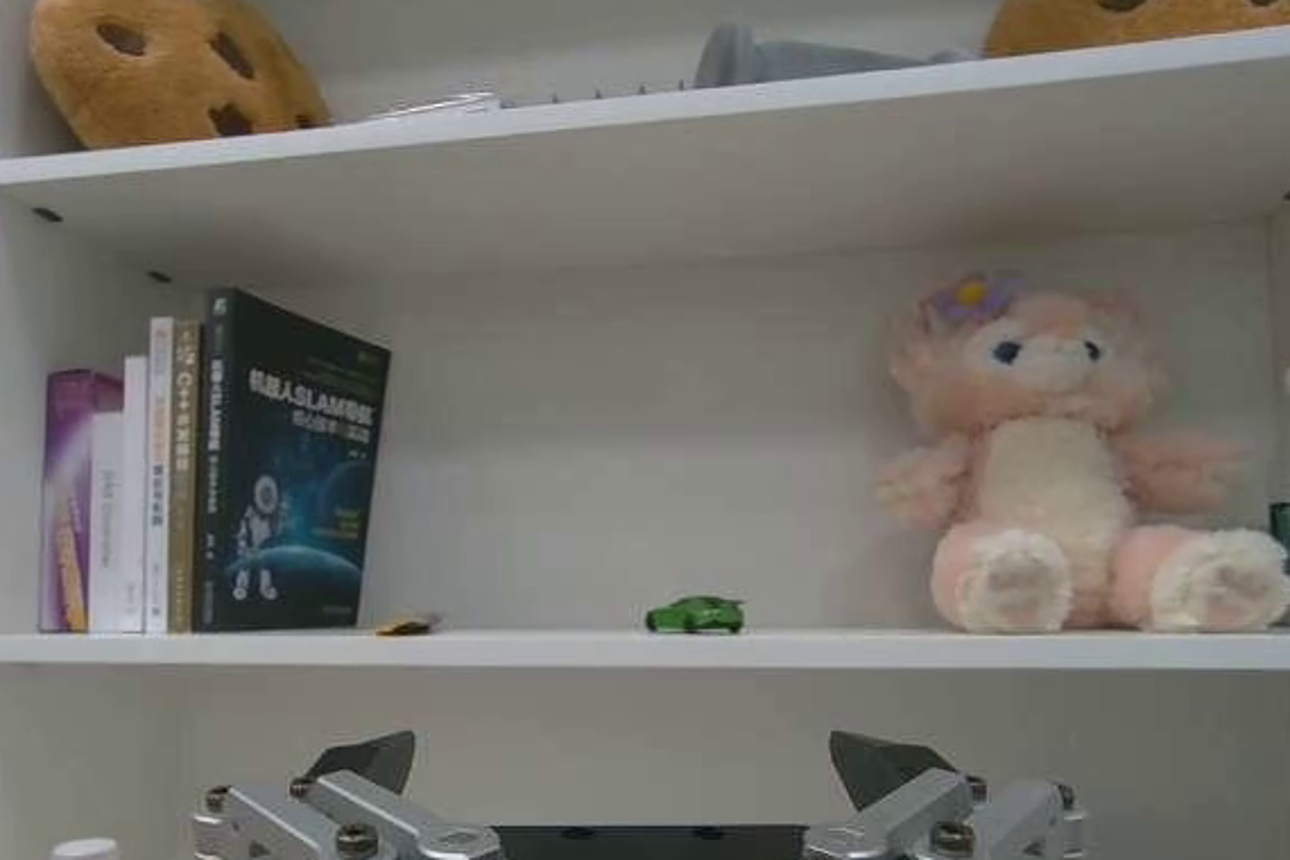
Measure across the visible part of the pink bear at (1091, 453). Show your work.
Actual size ≈ 21.4 cm
Endpoints: (906, 455), (1236, 452)
Apparent size = √((1236 - 906)² + (455 - 452)²) = 330 px
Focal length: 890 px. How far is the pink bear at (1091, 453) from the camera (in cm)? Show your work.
Distance = focal length × actual size / apparent size = 890 × 21.4 / 330 = 57.7 cm
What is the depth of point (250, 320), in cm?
67.6
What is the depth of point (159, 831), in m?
0.819
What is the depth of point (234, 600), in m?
0.663
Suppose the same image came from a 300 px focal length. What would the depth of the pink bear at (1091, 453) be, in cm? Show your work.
Distance = focal length × actual size / apparent size = 300 × 21.4 / 330 = 19.5 cm
